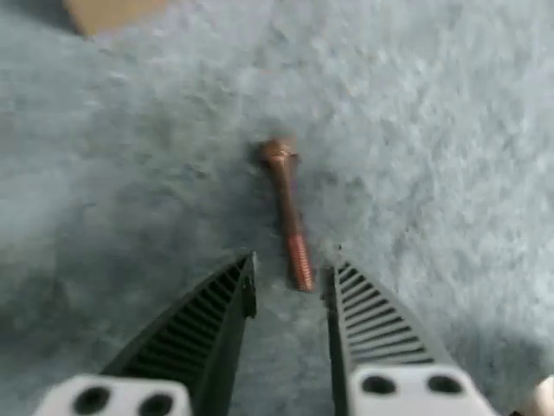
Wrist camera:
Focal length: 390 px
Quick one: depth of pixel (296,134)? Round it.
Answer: I'd say 19 cm.
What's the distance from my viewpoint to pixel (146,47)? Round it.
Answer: 19 cm, roughly.
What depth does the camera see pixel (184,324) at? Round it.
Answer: Depth: 10 cm.
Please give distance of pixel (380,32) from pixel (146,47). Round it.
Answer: Close to 12 cm.
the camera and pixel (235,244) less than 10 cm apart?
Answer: No
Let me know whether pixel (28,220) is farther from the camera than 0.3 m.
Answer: No
